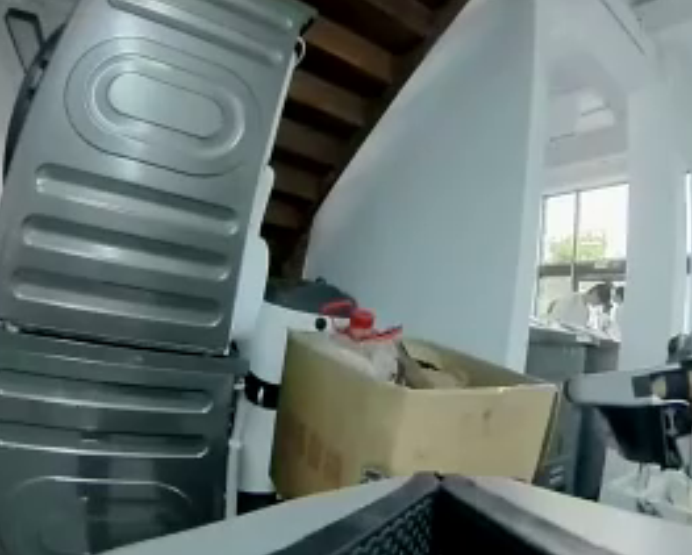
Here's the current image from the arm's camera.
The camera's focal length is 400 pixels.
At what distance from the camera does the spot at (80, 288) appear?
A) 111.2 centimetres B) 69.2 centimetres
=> B)
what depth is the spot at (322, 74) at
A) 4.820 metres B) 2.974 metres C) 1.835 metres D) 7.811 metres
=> C)
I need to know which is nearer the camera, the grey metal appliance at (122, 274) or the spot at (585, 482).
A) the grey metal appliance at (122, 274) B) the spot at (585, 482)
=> A)
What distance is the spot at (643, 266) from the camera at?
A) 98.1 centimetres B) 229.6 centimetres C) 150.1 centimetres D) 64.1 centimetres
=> C)
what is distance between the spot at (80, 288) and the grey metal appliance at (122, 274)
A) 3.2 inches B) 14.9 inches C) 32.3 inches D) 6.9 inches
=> A)
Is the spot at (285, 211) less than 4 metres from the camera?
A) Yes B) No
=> A)
